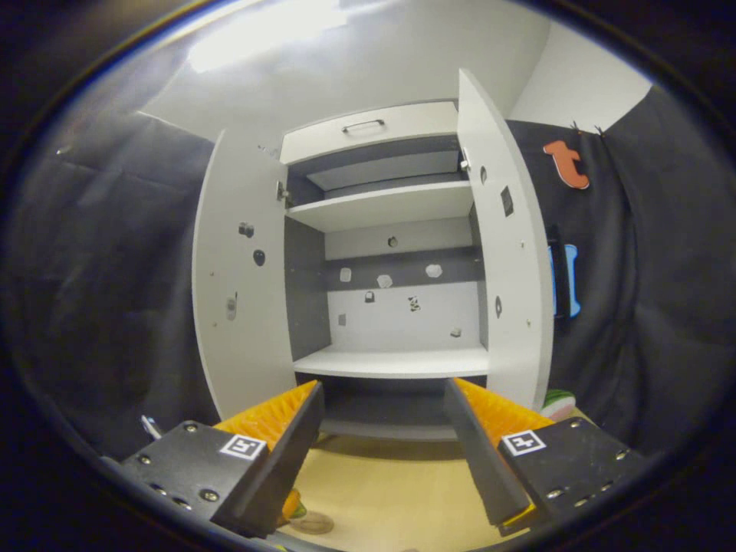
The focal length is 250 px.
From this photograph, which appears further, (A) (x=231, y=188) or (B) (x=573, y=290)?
(B) (x=573, y=290)

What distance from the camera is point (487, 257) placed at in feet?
1.42

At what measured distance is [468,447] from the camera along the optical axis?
0.08 metres

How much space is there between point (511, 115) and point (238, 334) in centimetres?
278.4

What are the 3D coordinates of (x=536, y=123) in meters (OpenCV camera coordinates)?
(0.780, -0.841, 0.738)

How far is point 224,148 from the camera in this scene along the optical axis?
373 millimetres

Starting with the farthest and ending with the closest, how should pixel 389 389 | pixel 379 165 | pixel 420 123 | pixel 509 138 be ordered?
pixel 389 389, pixel 379 165, pixel 420 123, pixel 509 138

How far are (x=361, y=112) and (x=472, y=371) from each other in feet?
2.76

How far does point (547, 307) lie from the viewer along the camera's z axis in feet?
0.67

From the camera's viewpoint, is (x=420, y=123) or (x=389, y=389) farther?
(x=389, y=389)

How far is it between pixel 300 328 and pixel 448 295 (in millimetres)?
468

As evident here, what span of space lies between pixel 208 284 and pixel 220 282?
0.03 metres

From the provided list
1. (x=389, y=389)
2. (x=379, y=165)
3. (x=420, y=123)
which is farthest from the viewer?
(x=389, y=389)

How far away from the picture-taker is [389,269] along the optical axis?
0.81m

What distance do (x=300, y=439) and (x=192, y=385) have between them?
2.726 ft

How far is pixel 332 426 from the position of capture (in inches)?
24.92

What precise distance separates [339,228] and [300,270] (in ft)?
0.75

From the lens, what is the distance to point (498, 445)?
0.06 m

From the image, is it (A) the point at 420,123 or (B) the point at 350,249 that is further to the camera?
(B) the point at 350,249

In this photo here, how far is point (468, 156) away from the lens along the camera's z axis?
443mm

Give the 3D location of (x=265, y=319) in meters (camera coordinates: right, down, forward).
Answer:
(-0.226, 0.106, 0.500)

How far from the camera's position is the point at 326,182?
78.5 cm

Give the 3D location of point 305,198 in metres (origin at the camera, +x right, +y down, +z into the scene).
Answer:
(-0.199, -0.276, 0.724)
